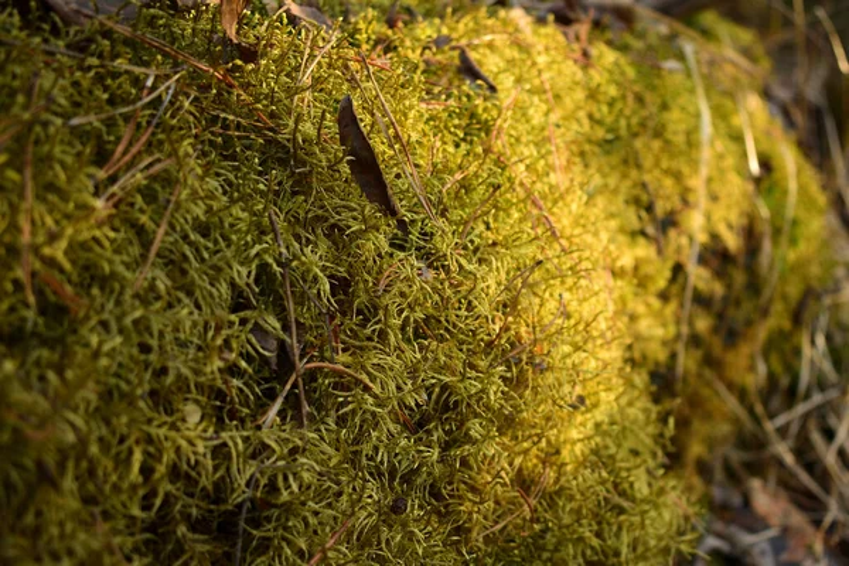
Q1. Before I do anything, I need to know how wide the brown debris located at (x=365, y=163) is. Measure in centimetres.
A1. 0.6 cm

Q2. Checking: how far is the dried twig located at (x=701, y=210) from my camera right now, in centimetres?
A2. 36.0 cm

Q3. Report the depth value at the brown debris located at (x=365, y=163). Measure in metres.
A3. 0.246 m

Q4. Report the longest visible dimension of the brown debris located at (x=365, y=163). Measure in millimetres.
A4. 32 mm

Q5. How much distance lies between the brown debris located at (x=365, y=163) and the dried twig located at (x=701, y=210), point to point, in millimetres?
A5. 153 mm

